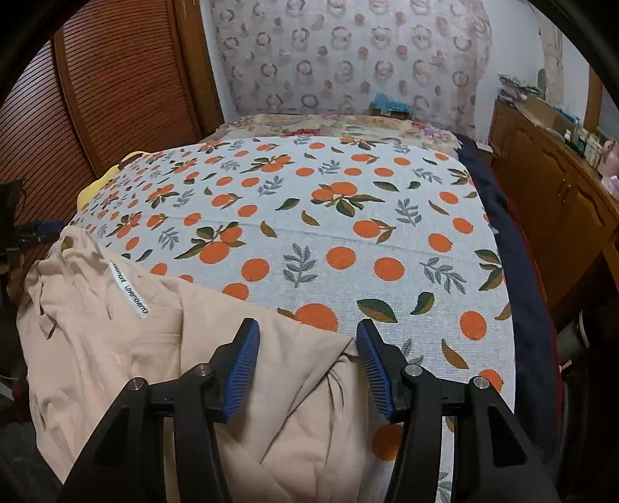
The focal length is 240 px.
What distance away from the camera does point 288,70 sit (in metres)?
1.520

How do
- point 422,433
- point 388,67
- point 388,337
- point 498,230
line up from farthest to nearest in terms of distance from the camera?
1. point 388,67
2. point 498,230
3. point 388,337
4. point 422,433

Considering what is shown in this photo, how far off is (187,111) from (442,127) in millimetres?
1855

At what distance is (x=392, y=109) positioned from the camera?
1.453 m

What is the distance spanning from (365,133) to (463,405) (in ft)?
4.194

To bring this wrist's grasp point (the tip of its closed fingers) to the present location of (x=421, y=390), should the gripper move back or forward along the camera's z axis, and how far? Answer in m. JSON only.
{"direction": "back", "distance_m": 0.066}

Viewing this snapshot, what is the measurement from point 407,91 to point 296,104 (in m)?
0.950

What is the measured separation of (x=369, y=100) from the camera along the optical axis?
1597 millimetres

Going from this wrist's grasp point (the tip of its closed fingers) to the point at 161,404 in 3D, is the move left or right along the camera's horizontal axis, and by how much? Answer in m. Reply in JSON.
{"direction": "left", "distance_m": 0.050}

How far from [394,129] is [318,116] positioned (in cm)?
47.4

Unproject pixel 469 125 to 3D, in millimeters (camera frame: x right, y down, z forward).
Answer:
(1312, -1135, 1405)

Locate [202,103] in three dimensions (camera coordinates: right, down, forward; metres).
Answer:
(-0.626, -0.934, 1.071)

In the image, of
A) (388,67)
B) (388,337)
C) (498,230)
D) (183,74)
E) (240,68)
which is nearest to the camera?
(388,337)

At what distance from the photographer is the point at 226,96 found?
176.9 cm

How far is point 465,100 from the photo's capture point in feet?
4.142

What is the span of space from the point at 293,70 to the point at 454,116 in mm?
1371

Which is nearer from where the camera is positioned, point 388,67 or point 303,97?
point 388,67

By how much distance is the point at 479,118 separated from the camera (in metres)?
1.332

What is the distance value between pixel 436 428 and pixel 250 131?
1449 millimetres

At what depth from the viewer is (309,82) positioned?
5.192ft

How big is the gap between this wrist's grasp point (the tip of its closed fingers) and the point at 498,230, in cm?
81.9

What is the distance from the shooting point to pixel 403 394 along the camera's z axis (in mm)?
66

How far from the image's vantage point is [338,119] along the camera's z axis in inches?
48.26

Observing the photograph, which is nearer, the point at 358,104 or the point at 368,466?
the point at 368,466

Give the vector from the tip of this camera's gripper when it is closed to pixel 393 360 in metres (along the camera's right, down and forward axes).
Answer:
(0.030, 0.000, -0.047)

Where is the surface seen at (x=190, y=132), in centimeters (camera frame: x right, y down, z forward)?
(-66.9, -73.6, 108.8)

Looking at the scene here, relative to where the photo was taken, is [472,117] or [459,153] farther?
[472,117]
